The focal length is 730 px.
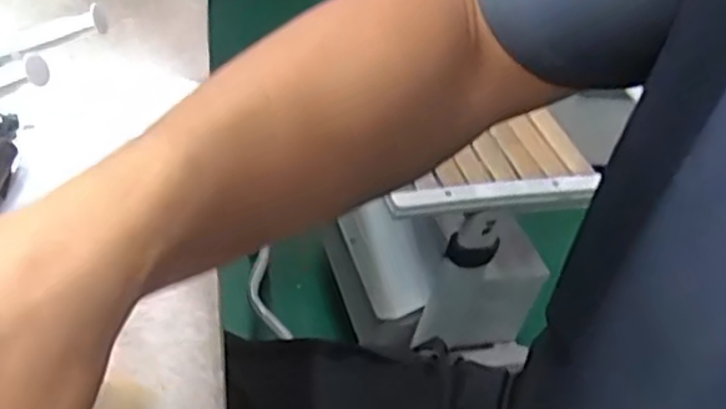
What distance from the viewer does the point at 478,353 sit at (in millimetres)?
1207

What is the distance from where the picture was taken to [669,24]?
30.5cm

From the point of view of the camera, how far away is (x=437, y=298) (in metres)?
1.070

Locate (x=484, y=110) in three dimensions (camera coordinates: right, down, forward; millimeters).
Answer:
(53, -44, 365)

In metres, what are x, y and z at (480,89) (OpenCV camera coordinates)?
(0.050, -0.052, 0.358)

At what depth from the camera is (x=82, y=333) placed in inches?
7.58

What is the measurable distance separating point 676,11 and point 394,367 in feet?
1.042

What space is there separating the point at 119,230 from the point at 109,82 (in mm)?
342

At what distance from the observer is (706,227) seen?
0.917ft

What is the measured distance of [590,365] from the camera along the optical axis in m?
0.343

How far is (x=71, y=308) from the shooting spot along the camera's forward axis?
190 millimetres

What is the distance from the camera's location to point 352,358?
1.790ft

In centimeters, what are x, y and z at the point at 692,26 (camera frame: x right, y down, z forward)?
(11.5, -6.4, 30.0)

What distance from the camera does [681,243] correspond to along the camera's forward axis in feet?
0.961
